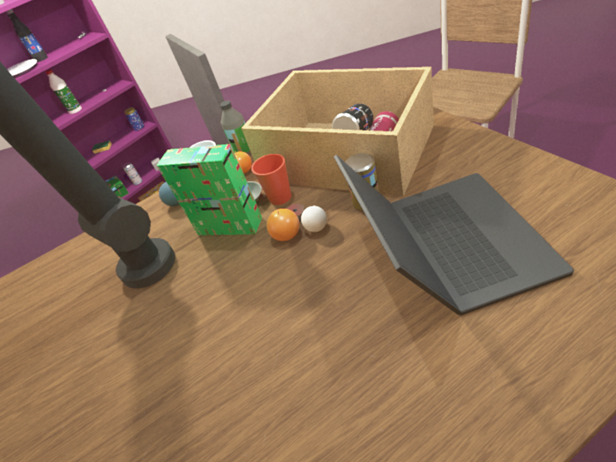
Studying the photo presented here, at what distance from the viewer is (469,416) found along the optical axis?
0.622 metres

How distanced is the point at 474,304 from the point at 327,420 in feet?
1.047

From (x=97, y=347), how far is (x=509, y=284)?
0.825 meters

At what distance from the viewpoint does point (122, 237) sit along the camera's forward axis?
2.916 feet

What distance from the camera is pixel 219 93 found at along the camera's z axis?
7.551 feet

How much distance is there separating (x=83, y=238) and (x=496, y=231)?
1.058 meters

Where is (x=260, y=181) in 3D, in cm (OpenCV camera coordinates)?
(-11.4, -12.0, 102.8)

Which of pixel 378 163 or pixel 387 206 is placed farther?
pixel 378 163

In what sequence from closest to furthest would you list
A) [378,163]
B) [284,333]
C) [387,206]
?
[284,333] → [387,206] → [378,163]

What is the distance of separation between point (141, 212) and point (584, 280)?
867 millimetres

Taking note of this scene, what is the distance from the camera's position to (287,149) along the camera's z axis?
104.3cm

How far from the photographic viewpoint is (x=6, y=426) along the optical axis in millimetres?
805

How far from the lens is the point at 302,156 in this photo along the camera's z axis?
1.038 metres

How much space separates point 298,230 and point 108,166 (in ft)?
6.567

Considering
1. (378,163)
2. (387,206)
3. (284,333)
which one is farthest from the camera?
(378,163)

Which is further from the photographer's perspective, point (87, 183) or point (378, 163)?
point (378, 163)

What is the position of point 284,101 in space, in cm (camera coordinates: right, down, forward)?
(-6.7, -36.7, 119.2)

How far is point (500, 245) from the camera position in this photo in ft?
2.665

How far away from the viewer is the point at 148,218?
0.925m

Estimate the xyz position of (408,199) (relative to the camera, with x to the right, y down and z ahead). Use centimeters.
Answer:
(23.0, -7.3, 96.4)

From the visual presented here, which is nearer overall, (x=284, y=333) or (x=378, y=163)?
(x=284, y=333)

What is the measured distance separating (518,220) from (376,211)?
12.19 inches

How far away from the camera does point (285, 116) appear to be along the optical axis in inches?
47.53
